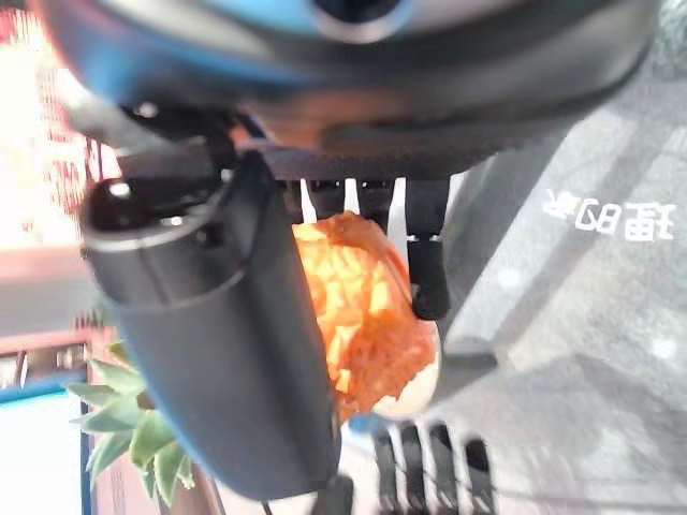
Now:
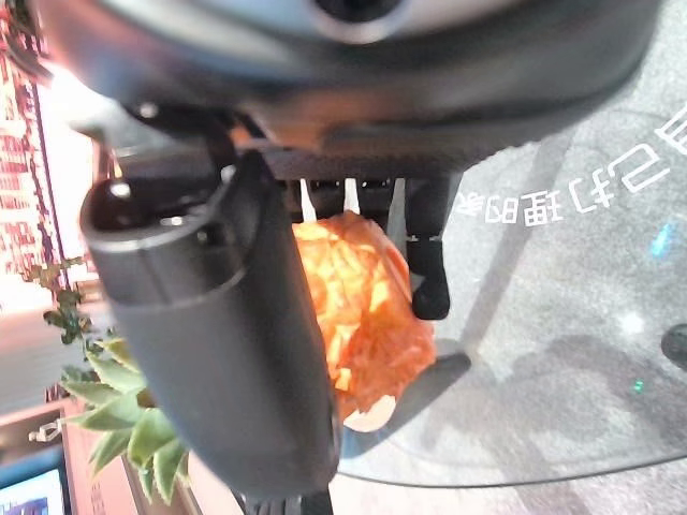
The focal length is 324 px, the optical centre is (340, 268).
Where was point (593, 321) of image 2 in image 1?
[643, 346]
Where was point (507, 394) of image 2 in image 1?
[531, 401]
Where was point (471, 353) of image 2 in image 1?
[500, 355]
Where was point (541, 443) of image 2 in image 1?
[559, 456]
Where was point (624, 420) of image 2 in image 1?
[653, 449]
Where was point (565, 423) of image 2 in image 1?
[588, 442]
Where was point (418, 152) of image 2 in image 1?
on the gripper
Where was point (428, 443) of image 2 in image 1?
hidden
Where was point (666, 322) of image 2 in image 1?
out of view
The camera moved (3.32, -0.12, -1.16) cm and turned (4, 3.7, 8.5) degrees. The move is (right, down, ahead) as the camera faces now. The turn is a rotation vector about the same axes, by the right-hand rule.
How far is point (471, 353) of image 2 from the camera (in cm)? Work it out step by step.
In image 1: (500, 355)
Lens distortion: small
Without the rotation = (500, 355) rotated by (-4, -3.7, -8.5) degrees = (490, 354)
Disparity in x = 490 - 471 = 19 px
Pixels from centre = 490 - 340 = 150 px
Depth = (focal length · move right - pixels from centre · move ahead) / disparity = (324 · 3.32 - 150 · (-1.16)) / 19 = (1075.68 - (-174)) / 19 = 1249.68 / 19 = 65.8 cm
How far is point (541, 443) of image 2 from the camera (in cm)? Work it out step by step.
In image 1: (559, 456)
Lens distortion: small
Without the rotation = (559, 456) rotated by (-4, -3.7, -8.5) degrees = (564, 445)
Disparity in x = 564 - 541 = 23 px
Pixels from centre = 564 - 340 = 224 px
Depth = (focal length · move right - pixels from centre · move ahead) / disparity = (324 · 3.32 - 224 · (-1.16)) / 23 = (1075.68 - (-259.84)) / 23 = 1335.52 / 23 = 58.1 cm
